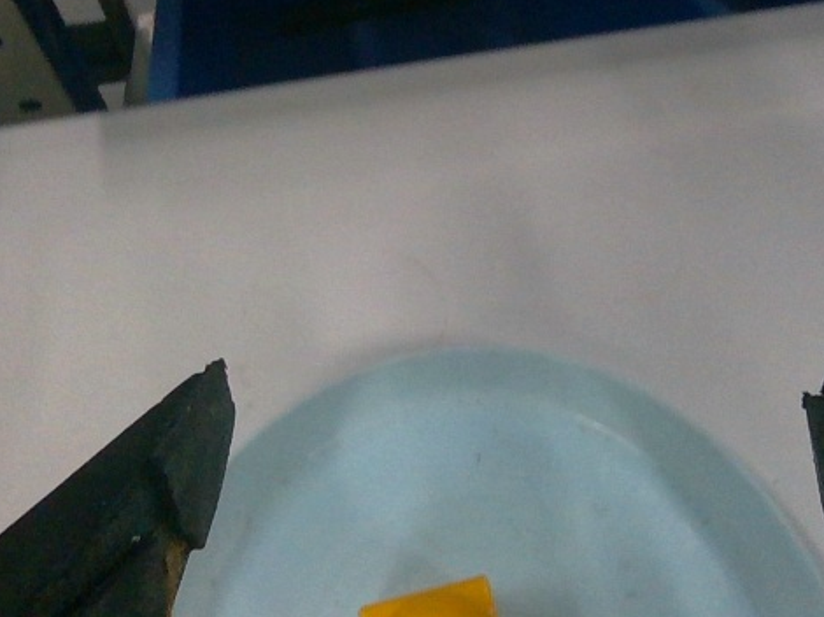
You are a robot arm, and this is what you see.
The gripper is lined up with the orange-yellow block @ x=454, y=614 once it moves 0.8 centimetres to the left and 6.9 centimetres down.
Moving straight along its axis, the tool tip reaches the level of the orange-yellow block @ x=454, y=614 after 1.1 centimetres.
